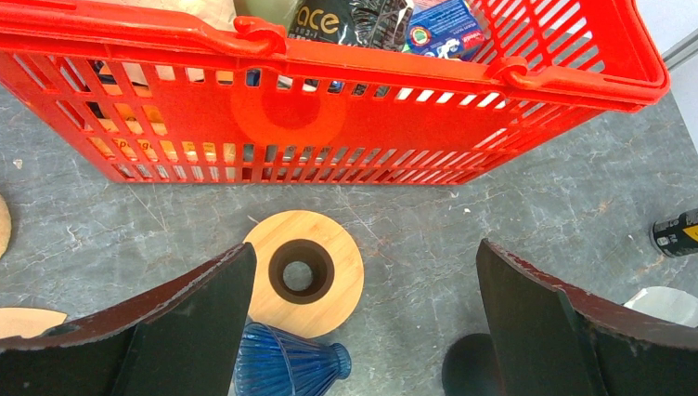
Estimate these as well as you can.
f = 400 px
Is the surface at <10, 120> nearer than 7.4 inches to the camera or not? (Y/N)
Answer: N
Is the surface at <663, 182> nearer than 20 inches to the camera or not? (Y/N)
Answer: N
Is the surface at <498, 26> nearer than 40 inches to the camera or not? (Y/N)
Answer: Y
